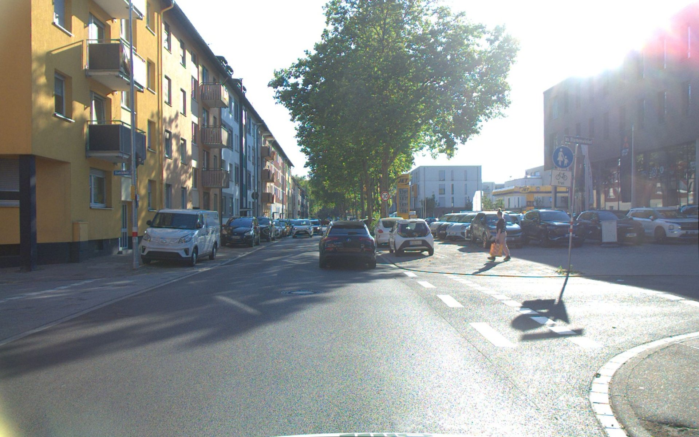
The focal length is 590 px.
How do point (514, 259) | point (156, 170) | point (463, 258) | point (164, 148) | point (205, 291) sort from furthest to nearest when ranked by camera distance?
point (164, 148), point (156, 170), point (463, 258), point (514, 259), point (205, 291)

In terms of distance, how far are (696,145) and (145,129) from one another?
3018 cm

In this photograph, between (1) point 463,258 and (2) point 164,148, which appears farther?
(2) point 164,148

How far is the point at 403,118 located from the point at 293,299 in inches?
849

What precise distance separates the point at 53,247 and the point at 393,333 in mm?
15956

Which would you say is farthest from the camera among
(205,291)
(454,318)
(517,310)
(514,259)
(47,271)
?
(514,259)

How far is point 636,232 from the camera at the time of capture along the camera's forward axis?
26953 mm

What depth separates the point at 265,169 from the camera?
7242cm

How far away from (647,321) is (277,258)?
16.9 metres

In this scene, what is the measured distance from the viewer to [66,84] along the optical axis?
2018cm

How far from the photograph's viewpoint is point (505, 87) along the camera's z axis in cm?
3621

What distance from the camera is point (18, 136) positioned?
17537mm

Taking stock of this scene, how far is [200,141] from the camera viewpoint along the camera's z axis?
39.7 metres

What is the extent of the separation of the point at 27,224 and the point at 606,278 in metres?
16.3

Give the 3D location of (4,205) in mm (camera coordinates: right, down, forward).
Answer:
(-11074, -269, 18540)

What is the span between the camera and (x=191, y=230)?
20.4 m

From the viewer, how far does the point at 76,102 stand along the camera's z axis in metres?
20.4

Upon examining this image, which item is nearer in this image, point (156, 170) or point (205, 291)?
point (205, 291)

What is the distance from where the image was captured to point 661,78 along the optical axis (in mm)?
36954

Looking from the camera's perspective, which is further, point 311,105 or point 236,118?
point 236,118

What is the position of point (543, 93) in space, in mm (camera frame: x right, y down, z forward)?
(18360, -11328, 57380)

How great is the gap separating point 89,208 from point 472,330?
17645 millimetres

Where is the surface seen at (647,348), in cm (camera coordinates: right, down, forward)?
(342, 149, 690)
